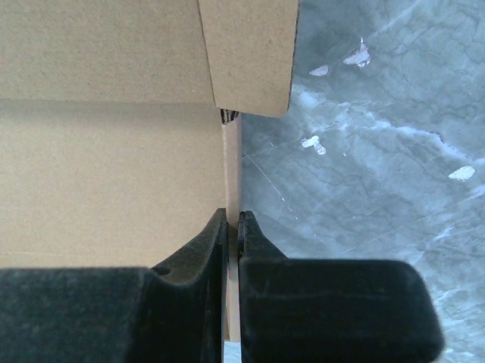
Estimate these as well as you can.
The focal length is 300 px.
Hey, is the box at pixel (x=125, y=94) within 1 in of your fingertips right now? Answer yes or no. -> no
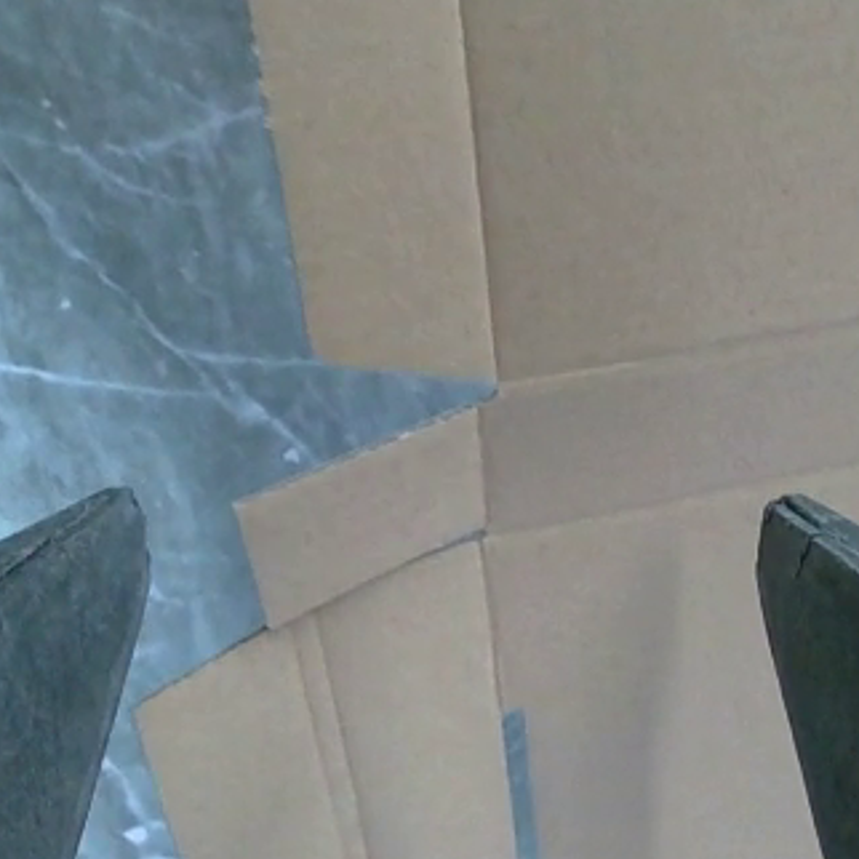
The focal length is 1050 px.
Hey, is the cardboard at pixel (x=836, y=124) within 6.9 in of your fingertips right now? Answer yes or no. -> yes
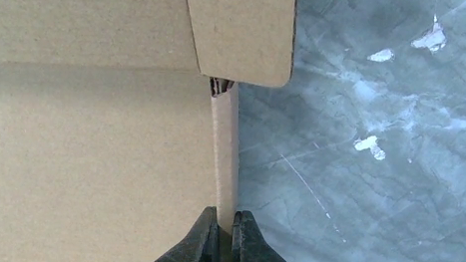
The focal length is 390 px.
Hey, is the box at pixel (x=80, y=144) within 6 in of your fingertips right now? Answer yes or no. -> yes
